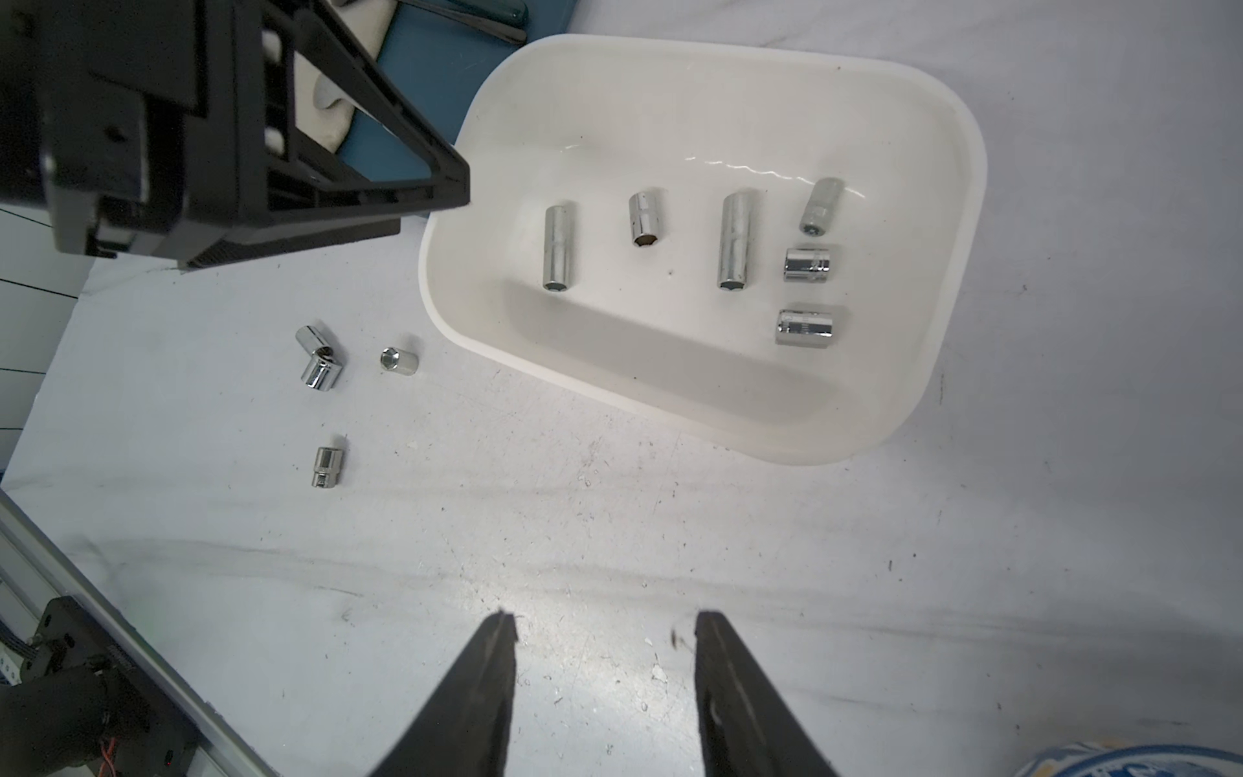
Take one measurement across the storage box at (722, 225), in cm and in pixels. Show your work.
Real size ≈ 24.9 cm
Edges: (458, 138), (955, 303)
Apparent size = sqrt((955 - 458)^2 + (303 - 138)^2) = 524 px
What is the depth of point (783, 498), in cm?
22.9
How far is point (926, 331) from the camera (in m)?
0.169
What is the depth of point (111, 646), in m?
0.340
